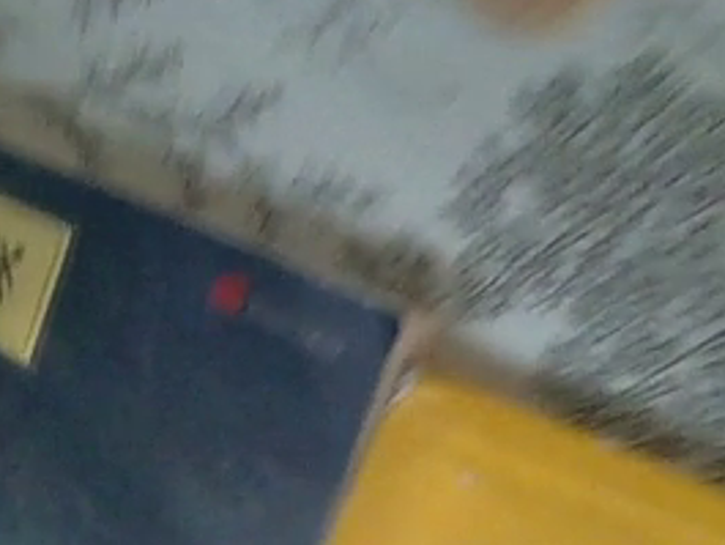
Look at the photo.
From the viewpoint of this photo, the spot at pixel <209, 513> is 20.5 centimeters away.
The range from the camera to the spot at pixel <192, 250> is 21.3 centimeters.
The spot at pixel <255, 47> is at a depth of 22.9 centimeters.
